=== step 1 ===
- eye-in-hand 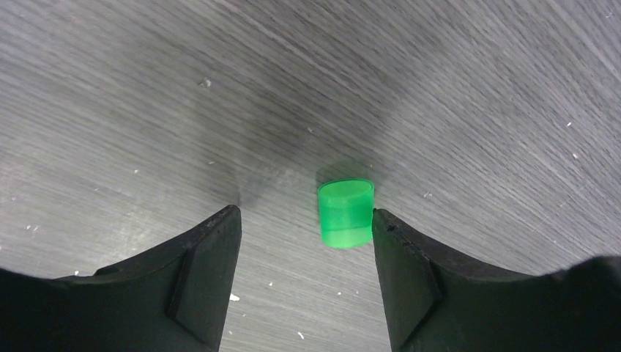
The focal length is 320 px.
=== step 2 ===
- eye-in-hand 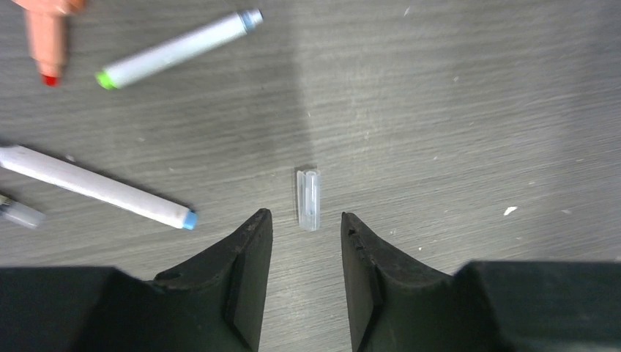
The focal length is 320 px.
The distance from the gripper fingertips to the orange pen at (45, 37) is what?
5.3 inches
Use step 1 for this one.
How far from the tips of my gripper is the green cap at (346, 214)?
0.8 inches
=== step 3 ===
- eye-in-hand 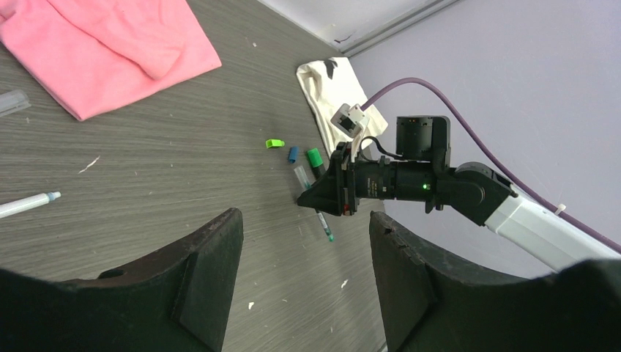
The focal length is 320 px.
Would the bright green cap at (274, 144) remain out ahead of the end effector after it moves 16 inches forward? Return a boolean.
false
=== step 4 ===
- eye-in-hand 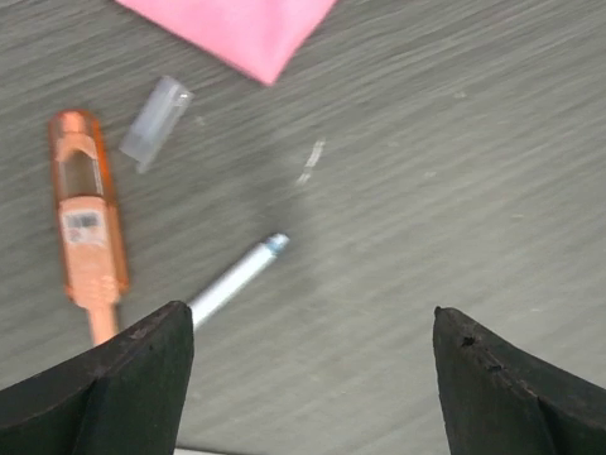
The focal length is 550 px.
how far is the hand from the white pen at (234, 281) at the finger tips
4.6 inches
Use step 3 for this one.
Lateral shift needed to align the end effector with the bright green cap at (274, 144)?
left 2.1 inches
